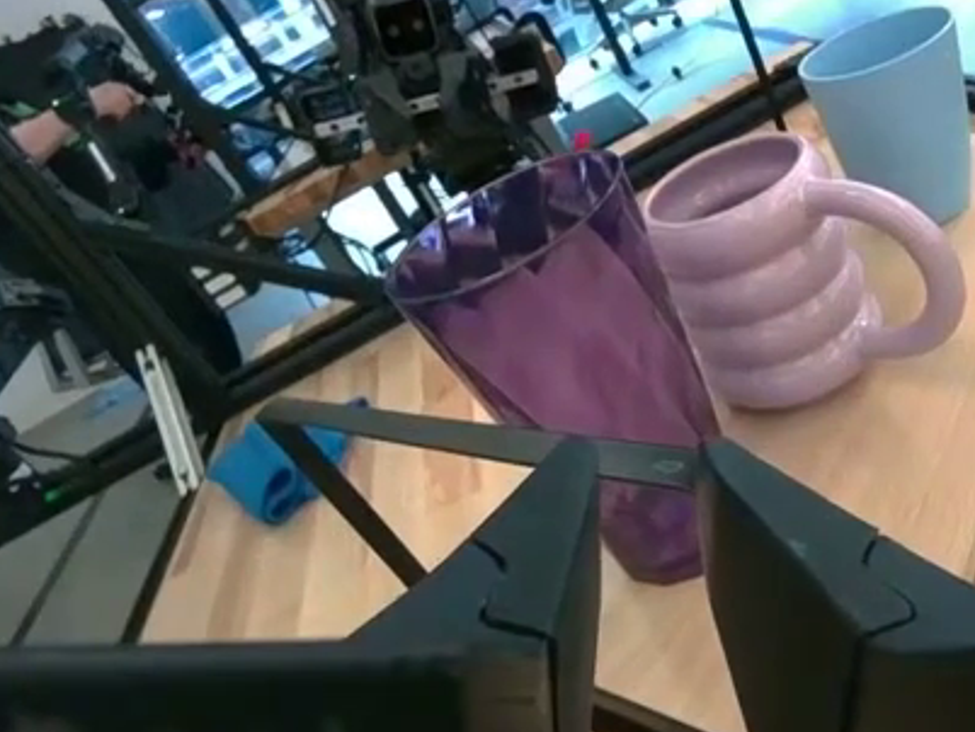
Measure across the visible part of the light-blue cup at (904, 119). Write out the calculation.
True size ≈ 6.9 cm
Edge pixels: (828, 132), (967, 109)
Size in pixels = √((967 − 828)² + (132 − 109)²) = 141 px
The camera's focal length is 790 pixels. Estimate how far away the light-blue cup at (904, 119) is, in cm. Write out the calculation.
Distance from the camera = focal length × true size / size in pixels = 790 × 6.9 / 141 = 38.7 cm
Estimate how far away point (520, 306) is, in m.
0.221
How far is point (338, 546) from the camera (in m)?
0.525
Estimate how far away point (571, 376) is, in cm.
23.4
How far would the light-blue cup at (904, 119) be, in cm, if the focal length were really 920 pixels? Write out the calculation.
Distance from the camera = focal length × true size / size in pixels = 920 × 6.9 / 141 = 45.0 cm
